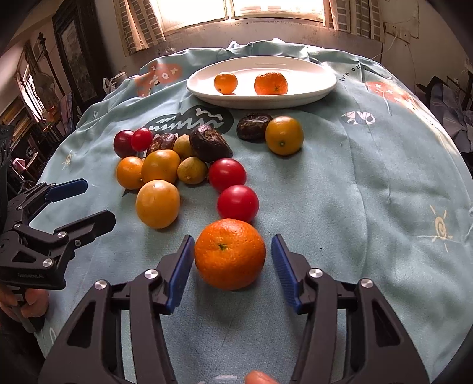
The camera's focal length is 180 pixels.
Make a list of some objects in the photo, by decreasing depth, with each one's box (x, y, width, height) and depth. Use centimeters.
- white mug: [103, 72, 24, 23], 91.0 cm
- white oval plate: [187, 56, 150, 54], 26.3 cm
- red cherry tomato: [113, 130, 24, 29], 19.6 cm
- red cherry tomato: [131, 128, 22, 24], 19.1 cm
- brown dried date: [147, 133, 30, 22], 18.5 cm
- brown dried date: [237, 113, 35, 28], 17.6 cm
- yellow tomato: [116, 157, 28, 33], 16.0 cm
- yellow tomato: [141, 150, 39, 33], 15.3 cm
- brown dried date: [189, 124, 44, 39], 15.0 cm
- yellow tomato: [265, 116, 39, 40], 14.9 cm
- red cherry tomato: [208, 158, 39, 34], 14.1 cm
- yellow tomato: [135, 180, 45, 49], 12.7 cm
- red cherry tomato: [217, 185, 42, 37], 12.1 cm

